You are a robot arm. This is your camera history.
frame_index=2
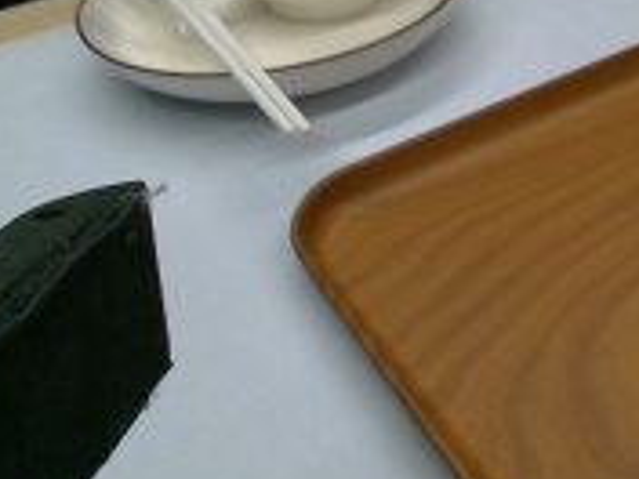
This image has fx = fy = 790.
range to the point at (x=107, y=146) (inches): 13.8
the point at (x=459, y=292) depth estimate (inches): 9.6
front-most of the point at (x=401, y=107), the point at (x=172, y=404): point at (x=172, y=404)
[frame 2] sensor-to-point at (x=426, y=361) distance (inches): 8.9
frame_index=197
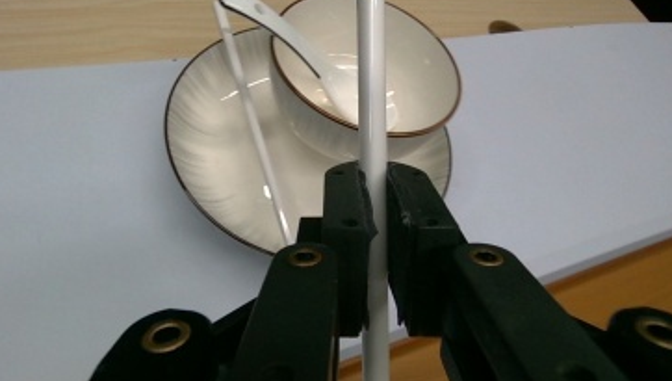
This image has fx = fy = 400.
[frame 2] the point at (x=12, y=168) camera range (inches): 13.9
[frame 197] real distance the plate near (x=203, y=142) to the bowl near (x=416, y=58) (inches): 5.8
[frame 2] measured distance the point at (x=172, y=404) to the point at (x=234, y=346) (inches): 1.0
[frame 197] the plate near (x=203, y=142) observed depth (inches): 10.0
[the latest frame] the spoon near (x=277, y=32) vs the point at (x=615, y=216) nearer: spoon near (x=277, y=32)
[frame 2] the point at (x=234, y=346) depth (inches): 9.9
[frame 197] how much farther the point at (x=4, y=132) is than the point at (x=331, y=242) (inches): 6.5
